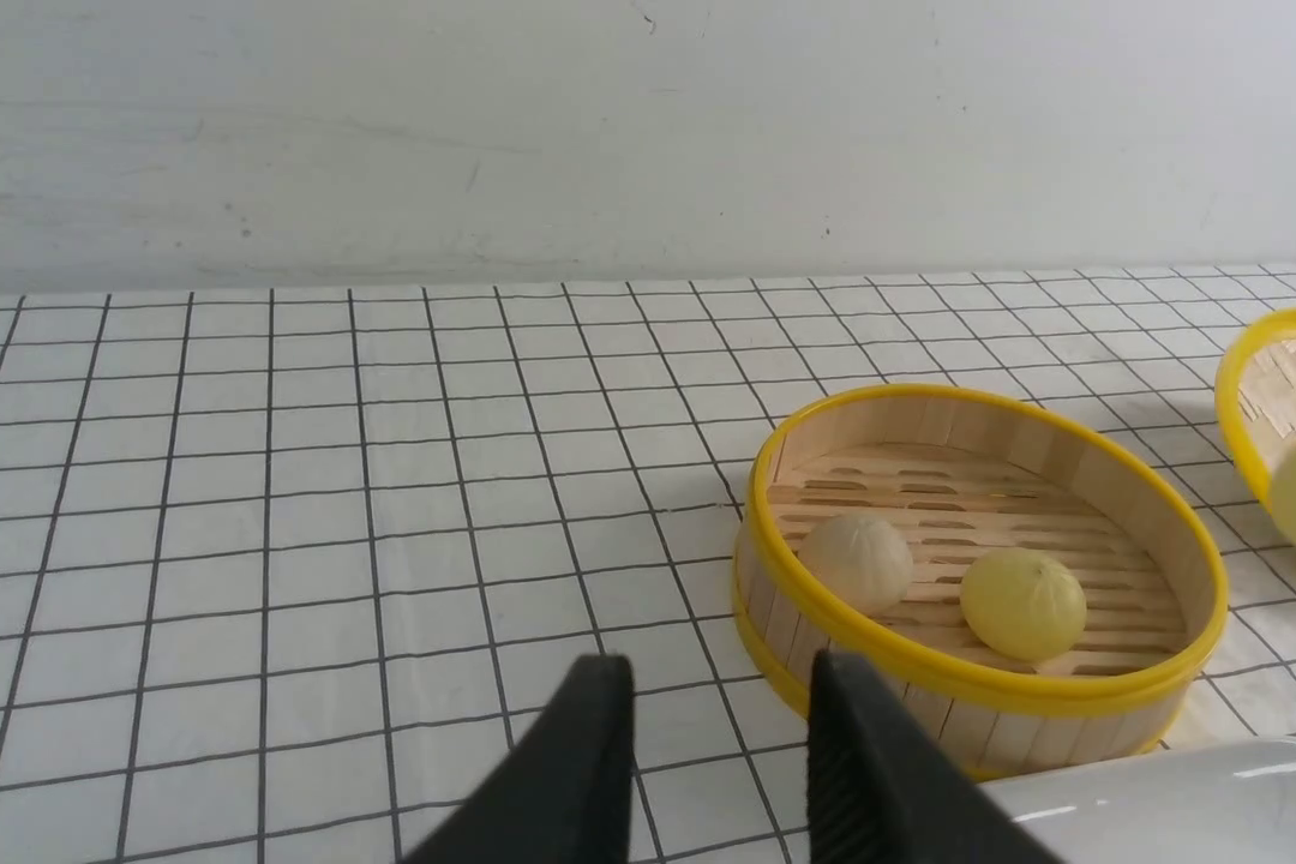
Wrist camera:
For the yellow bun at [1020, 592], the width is 2.1 in.
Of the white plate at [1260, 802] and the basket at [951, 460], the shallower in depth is the white plate.
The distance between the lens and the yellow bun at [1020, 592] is 18.6 in.
